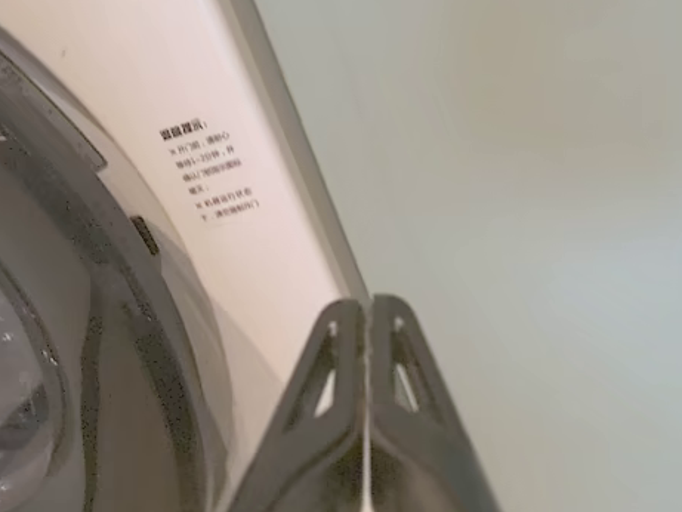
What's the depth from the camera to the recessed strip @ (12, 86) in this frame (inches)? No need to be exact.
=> 11
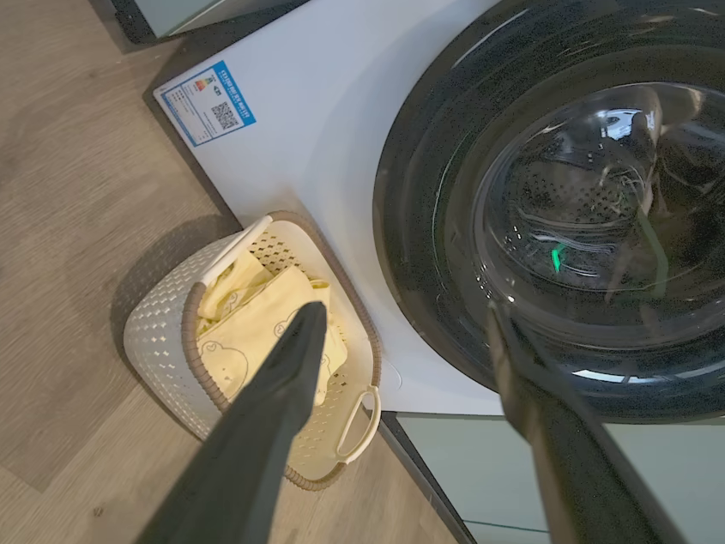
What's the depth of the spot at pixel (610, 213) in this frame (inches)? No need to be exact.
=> 16
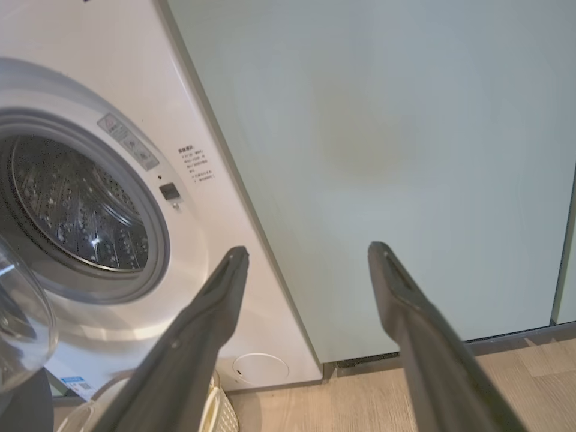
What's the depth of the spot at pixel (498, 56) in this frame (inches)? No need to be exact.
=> 11
